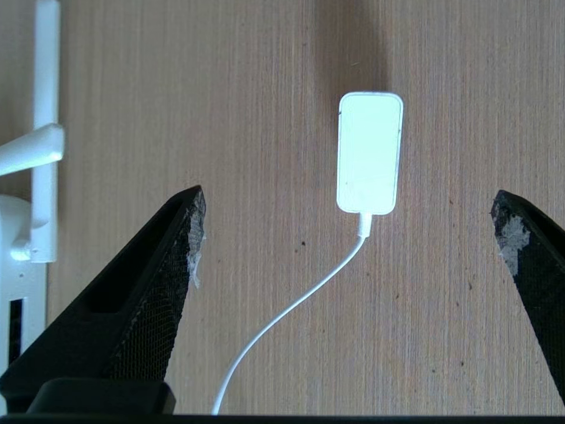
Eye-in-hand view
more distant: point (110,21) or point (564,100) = Point (110,21)
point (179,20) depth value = 25.4 cm
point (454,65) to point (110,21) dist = 22.5 cm
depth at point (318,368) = 22.9 cm
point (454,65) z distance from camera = 20.8 cm
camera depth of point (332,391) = 22.7 cm
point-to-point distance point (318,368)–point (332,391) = 1.6 cm
